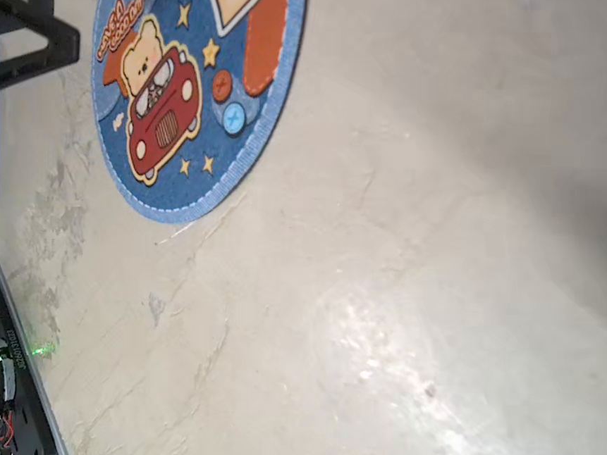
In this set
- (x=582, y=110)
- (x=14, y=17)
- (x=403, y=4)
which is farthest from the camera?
(x=14, y=17)

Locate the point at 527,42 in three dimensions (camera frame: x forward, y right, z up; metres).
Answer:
(0.144, 0.061, 0.048)

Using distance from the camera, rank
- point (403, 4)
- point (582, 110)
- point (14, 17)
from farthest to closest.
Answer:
point (14, 17), point (403, 4), point (582, 110)

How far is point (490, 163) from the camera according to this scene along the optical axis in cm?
15.1

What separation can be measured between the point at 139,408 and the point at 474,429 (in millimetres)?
199

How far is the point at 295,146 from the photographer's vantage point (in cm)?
19.7

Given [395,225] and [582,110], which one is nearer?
[582,110]

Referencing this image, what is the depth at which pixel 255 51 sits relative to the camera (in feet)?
0.69

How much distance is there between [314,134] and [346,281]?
0.06 metres

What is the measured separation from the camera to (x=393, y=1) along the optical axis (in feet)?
0.55

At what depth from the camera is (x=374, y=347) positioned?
176mm

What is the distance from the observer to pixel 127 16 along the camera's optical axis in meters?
0.28

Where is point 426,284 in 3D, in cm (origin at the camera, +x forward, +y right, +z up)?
(16.4, 3.8, -1.7)

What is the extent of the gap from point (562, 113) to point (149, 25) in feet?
0.71

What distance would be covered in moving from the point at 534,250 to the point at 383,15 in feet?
0.28

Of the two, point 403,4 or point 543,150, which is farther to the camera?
point 403,4

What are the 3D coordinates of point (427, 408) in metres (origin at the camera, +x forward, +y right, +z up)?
(0.164, 0.039, -0.055)

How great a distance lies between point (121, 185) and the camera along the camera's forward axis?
28.7cm

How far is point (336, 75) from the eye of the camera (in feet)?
0.60

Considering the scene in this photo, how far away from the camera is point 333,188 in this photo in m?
0.19

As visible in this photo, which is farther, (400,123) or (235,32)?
(235,32)

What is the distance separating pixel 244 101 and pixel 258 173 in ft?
0.10

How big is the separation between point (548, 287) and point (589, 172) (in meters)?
0.03
